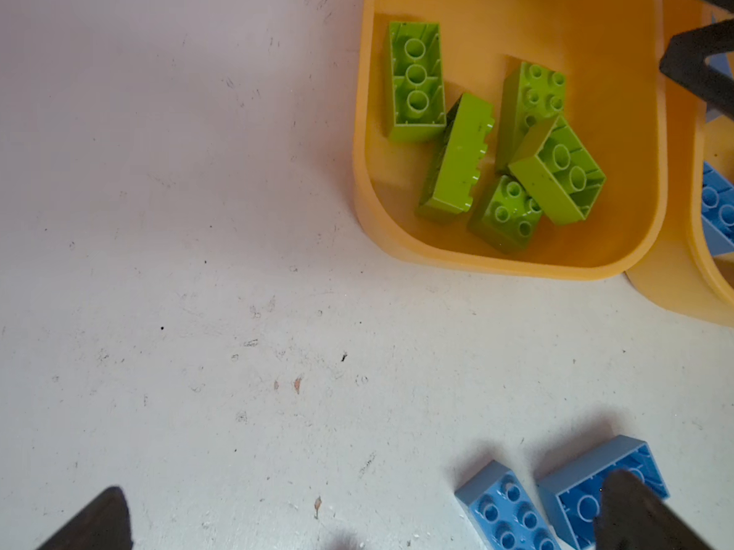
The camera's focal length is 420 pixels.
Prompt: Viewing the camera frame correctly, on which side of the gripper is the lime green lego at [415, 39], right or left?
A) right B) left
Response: A) right

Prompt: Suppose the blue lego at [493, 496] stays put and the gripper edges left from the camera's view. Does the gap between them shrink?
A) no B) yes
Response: A) no

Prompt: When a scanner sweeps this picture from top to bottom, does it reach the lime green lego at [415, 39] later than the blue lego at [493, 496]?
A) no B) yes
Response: A) no

